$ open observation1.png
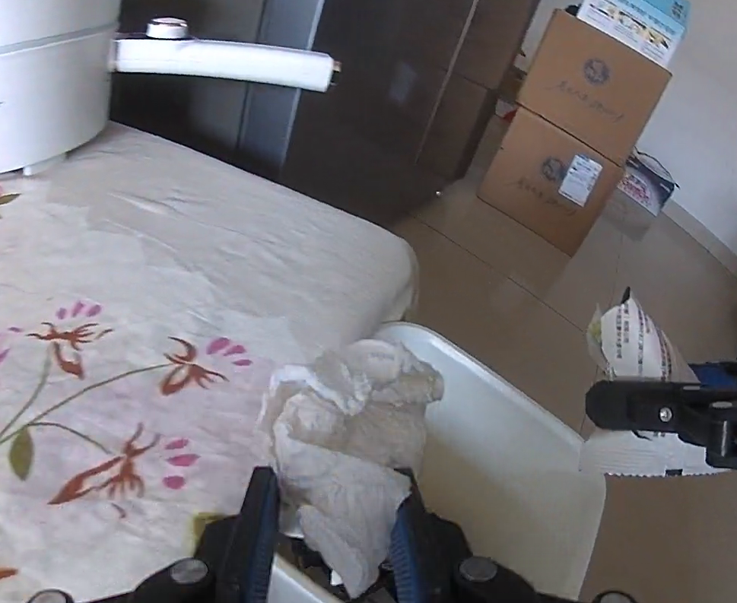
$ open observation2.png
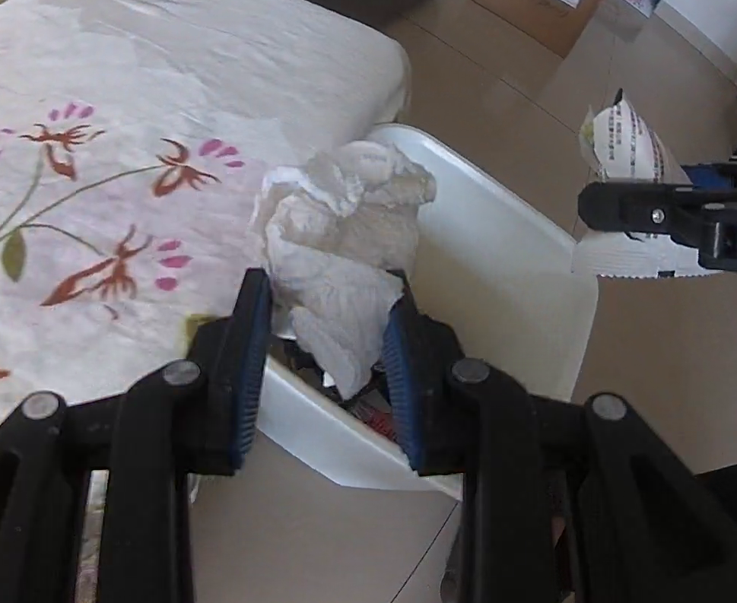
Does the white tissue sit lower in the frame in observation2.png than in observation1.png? no
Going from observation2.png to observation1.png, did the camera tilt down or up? up
